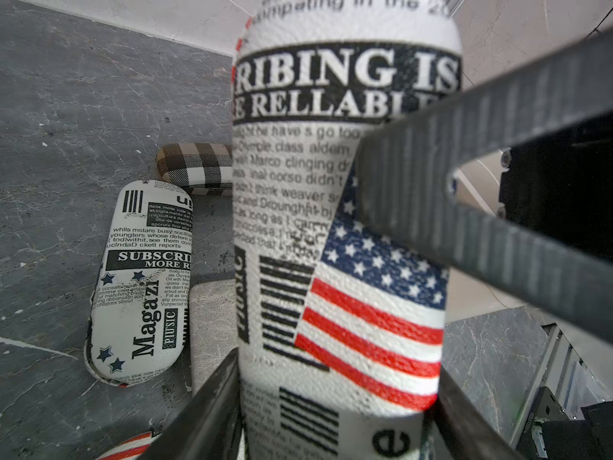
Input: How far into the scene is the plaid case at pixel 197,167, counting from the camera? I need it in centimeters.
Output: 28.4
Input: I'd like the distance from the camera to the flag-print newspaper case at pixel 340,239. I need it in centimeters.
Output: 5.7
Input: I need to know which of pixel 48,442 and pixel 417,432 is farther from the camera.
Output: pixel 48,442
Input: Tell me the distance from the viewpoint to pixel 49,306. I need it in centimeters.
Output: 21.3
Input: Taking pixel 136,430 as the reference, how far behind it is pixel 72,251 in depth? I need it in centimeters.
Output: 3.5
